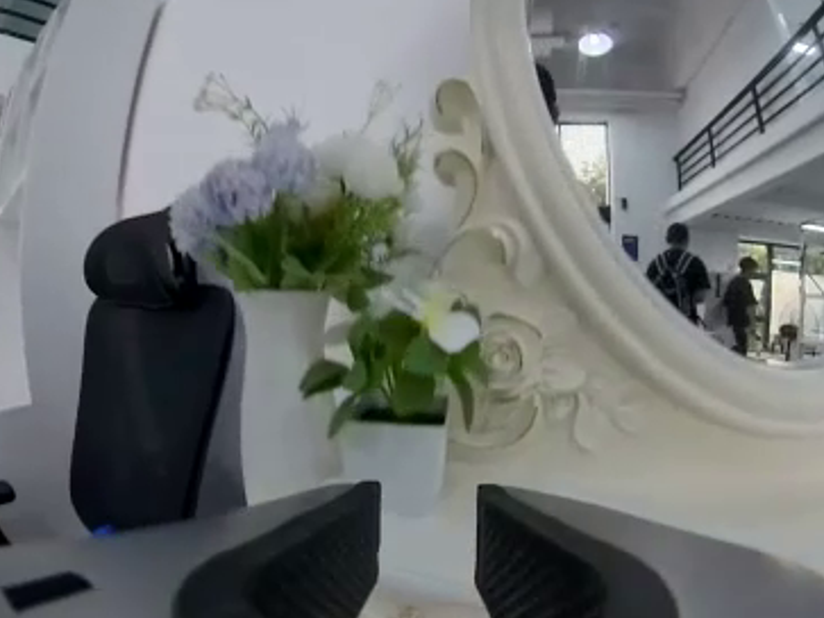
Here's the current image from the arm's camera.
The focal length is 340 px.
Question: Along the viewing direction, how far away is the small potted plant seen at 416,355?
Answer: 173 mm

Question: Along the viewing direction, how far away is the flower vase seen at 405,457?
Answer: 194 mm

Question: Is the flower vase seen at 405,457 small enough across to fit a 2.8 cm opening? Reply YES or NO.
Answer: NO

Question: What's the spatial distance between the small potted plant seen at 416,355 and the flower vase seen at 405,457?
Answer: 67 mm

